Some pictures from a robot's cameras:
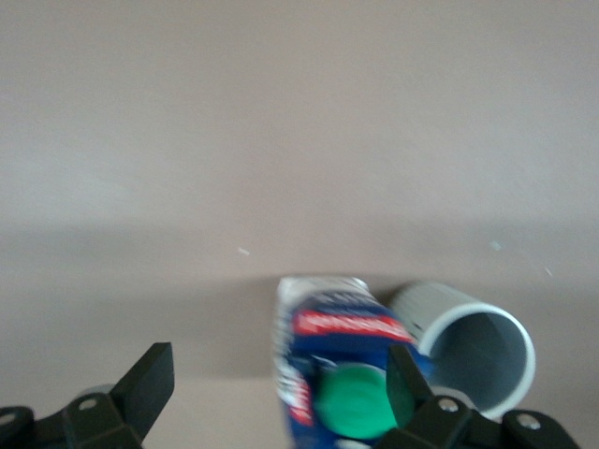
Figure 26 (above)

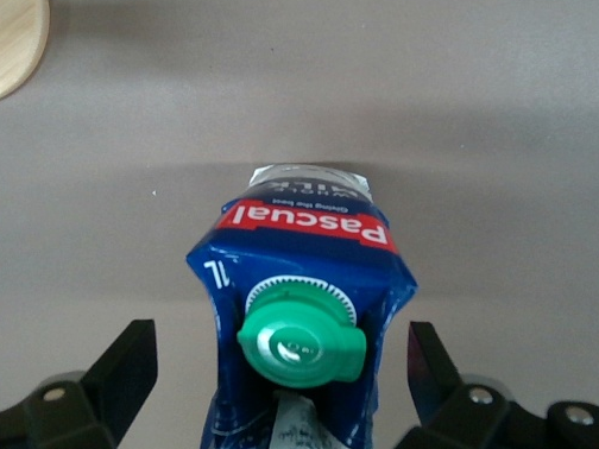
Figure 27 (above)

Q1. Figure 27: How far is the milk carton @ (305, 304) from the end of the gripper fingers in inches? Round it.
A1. Around 2 inches.

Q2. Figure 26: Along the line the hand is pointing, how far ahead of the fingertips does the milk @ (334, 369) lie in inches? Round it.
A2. Around 1 inch.

